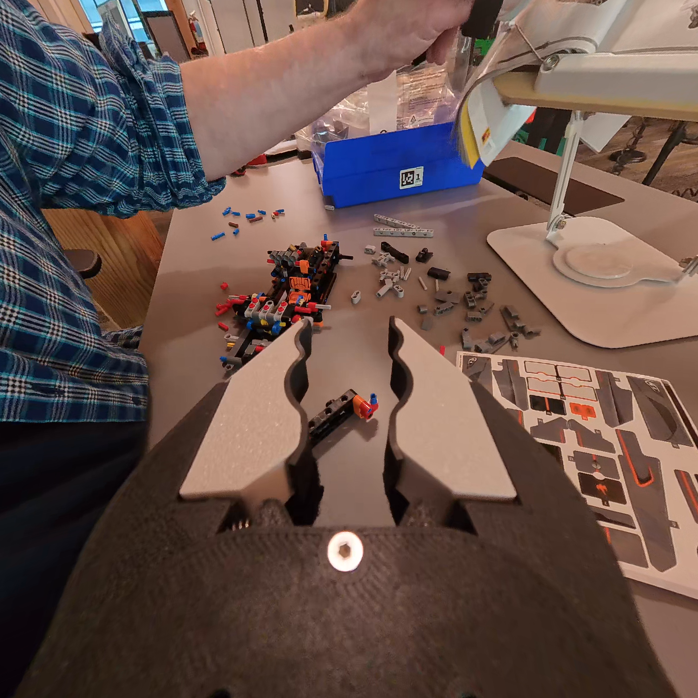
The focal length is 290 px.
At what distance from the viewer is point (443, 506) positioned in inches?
2.53

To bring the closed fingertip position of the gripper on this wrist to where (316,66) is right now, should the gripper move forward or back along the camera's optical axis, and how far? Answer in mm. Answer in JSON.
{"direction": "forward", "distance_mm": 122}

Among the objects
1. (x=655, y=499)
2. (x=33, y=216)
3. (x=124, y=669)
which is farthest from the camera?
(x=33, y=216)

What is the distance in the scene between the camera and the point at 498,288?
0.33 m

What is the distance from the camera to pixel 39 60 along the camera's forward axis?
0.694 ft

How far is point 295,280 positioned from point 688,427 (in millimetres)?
351

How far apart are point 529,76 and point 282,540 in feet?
1.32

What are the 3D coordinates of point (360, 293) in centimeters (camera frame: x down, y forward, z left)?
(-6.7, 35.4, -1.4)

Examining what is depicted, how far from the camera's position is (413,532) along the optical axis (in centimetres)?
5.2

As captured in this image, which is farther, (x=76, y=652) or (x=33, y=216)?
(x=33, y=216)

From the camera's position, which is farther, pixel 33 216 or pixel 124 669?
pixel 33 216

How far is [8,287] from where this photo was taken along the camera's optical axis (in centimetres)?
17.1

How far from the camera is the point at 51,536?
0.589 ft

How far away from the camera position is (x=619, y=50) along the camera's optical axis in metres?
0.22

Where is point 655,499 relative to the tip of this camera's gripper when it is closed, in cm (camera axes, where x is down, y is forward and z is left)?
(10.6, 2.6, -18.6)

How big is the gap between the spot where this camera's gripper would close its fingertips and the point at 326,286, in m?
0.22

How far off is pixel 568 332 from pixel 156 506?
0.34 metres

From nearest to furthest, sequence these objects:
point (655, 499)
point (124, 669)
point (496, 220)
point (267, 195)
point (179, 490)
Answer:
1. point (124, 669)
2. point (179, 490)
3. point (655, 499)
4. point (496, 220)
5. point (267, 195)

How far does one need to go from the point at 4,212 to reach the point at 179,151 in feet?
0.52

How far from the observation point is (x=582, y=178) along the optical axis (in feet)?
1.64

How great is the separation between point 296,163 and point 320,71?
49.4 centimetres

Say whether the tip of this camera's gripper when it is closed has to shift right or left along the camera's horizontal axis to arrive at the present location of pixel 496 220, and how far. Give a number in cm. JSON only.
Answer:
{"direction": "right", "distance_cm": 21.9}

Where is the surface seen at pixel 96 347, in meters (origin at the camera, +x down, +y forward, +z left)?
(-0.001, 0.227, 0.196)

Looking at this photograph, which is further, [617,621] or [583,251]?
[583,251]

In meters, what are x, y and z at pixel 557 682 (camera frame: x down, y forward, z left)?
(0.042, 0.037, -0.027)

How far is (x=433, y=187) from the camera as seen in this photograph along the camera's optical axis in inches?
20.50

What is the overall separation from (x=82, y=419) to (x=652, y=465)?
1.249 feet
